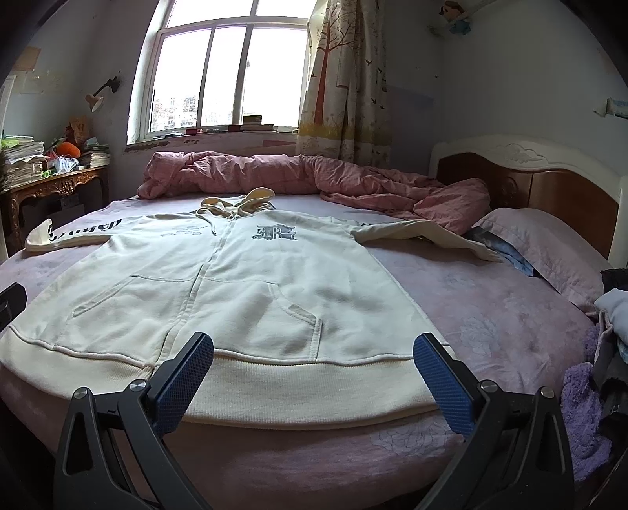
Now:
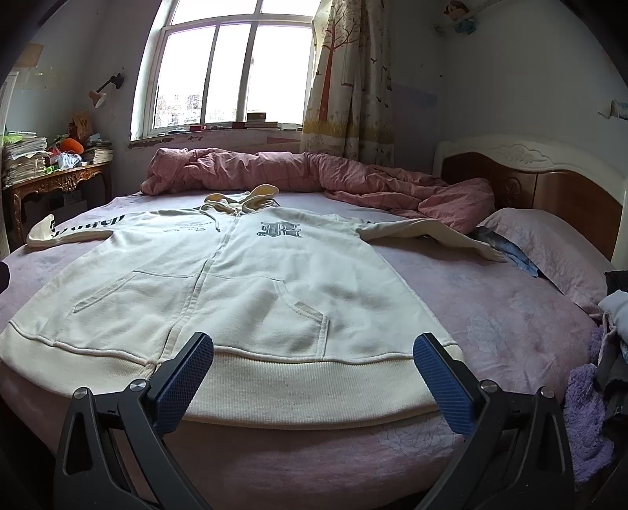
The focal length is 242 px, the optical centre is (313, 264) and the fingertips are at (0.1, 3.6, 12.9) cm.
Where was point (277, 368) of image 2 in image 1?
[271, 370]
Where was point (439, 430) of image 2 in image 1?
[430, 431]
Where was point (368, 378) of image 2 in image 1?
[361, 379]
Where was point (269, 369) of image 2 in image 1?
[263, 371]
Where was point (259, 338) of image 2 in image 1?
[254, 341]
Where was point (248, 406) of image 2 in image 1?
[242, 407]
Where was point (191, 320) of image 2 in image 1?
[188, 323]
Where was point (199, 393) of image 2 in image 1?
[198, 393]
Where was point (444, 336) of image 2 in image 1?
[437, 338]
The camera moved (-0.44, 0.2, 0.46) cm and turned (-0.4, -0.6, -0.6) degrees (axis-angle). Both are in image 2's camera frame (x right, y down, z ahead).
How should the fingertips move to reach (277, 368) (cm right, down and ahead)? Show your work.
Same point in image 1: (271, 370)
Lens distortion: small
Corrected for the turn = (271, 370) rotated by (0.4, 0.6, 0.6) degrees = (273, 367)
Shift in x = 273 - 277 = -4 px, too small to triangulate
Depth ≈ 18.1 cm
Right of the camera ≈ -2.9 cm
Down from the camera ≈ 8.4 cm
Offset = (right, down, depth) - fingertips = (-2.9, 8.4, 18.1) - (0.1, 3.6, 12.9) = (-3.0, 4.8, 5.2) cm
Would closing now pinch that exact spot? no
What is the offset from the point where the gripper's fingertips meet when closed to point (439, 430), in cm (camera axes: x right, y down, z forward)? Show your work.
Same point in image 1: (430, 431)
Lens distortion: too large to triangulate
Depth ≈ 14.1 cm
Right of the camera ≈ 10.2 cm
Down from the camera ≈ 13.5 cm
Offset = (right, down, depth) - fingertips = (10.2, 13.5, 14.1) - (0.1, 3.6, 12.9) = (10.1, 9.9, 1.2) cm
Would closing now pinch that exact spot? no
